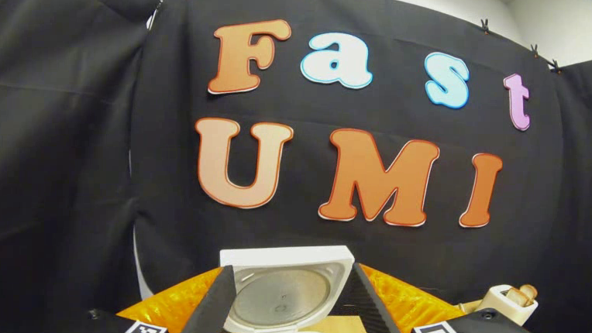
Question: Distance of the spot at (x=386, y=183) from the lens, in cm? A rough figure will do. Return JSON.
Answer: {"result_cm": 73}

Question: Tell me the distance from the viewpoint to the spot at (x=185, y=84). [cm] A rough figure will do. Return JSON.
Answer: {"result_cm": 80}

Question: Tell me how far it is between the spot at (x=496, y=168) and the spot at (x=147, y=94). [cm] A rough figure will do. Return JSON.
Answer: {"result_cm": 135}

